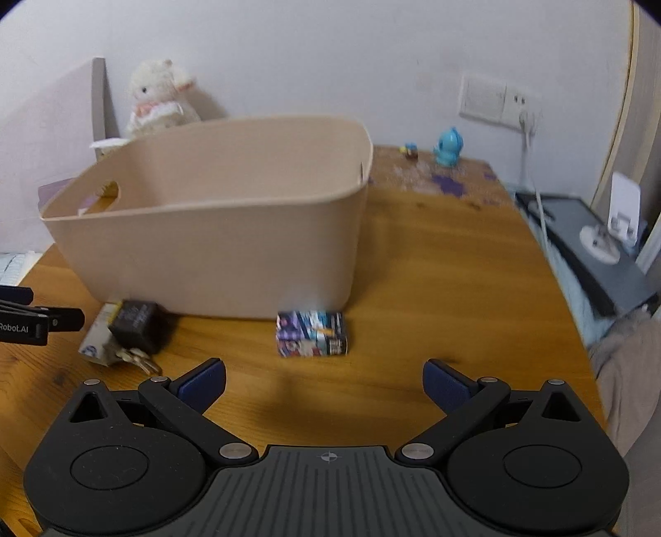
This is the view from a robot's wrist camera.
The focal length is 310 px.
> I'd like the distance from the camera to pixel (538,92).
About 0.398m
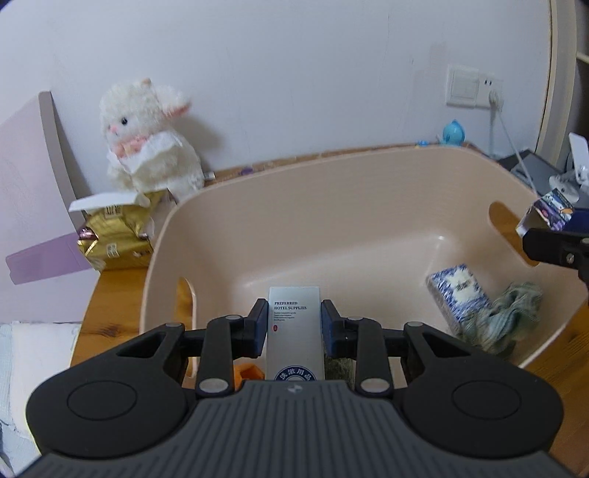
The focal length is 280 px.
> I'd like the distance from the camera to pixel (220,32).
About 0.333m
